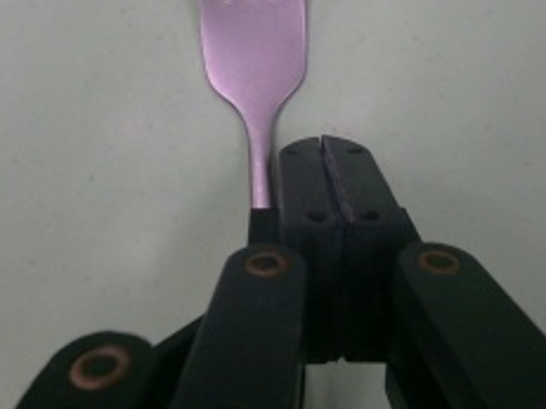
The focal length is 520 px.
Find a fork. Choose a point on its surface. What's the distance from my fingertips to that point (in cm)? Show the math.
Where the fingertips would meet: at (322, 178), depth ≈ 11.4 cm
Fork: at (251, 39), depth ≈ 11.8 cm
Ahead = object depth − fingertip depth = 11.8 − 11.4 = 0.4 cm
Right of the fingertips ≈ -1.6 cm
Down from the fingertips ≈ -3.2 cm
Straight-line distance = √(ahead² + right² + down²) = √(0.4² + (-1.6)² + (-3.2)²) = 3.6 cm
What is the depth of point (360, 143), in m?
0.116
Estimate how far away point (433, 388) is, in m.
0.062
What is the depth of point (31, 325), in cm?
11.0
